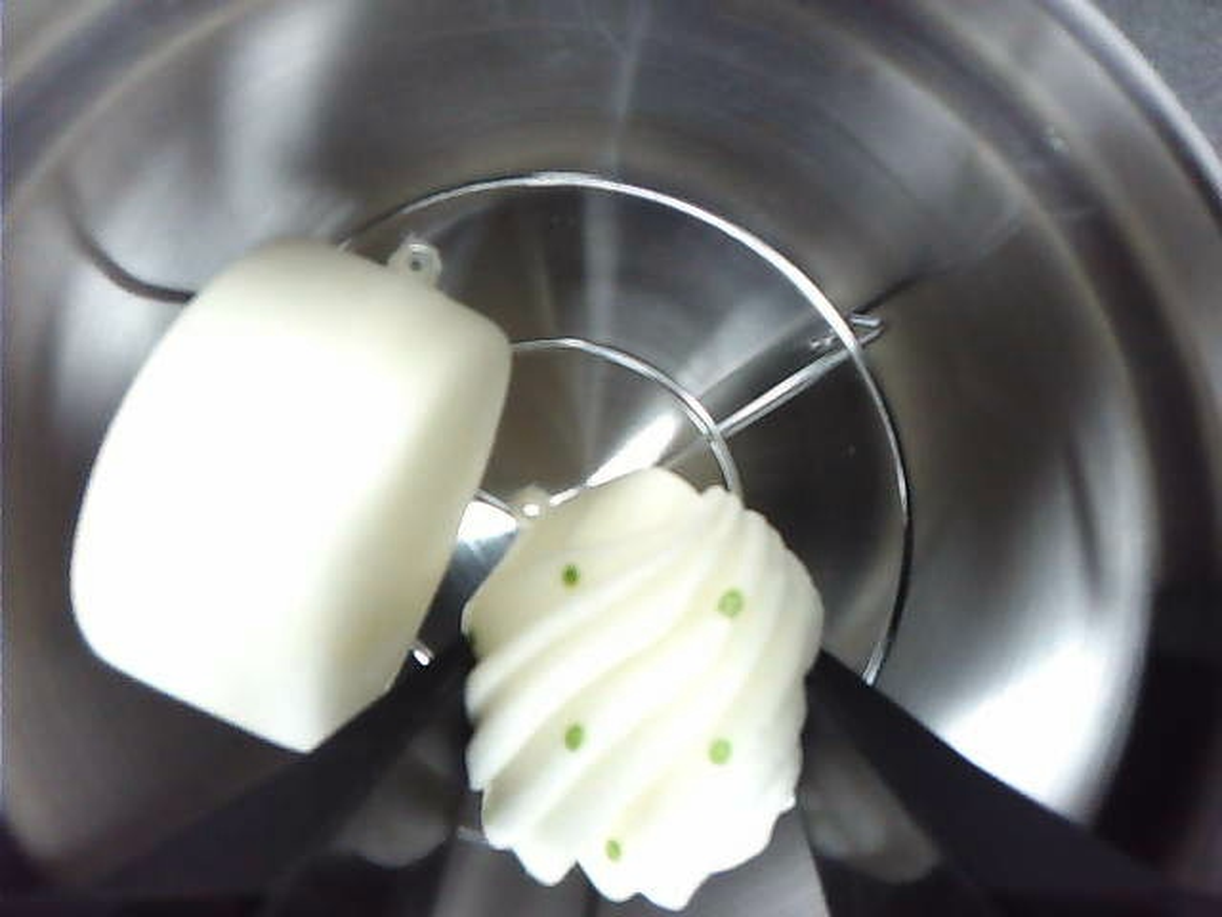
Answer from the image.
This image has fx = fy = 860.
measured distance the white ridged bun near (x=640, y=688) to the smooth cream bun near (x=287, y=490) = 4.9 centimetres.
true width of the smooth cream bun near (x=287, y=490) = 4.2 centimetres.
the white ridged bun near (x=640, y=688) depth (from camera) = 10.8 centimetres.
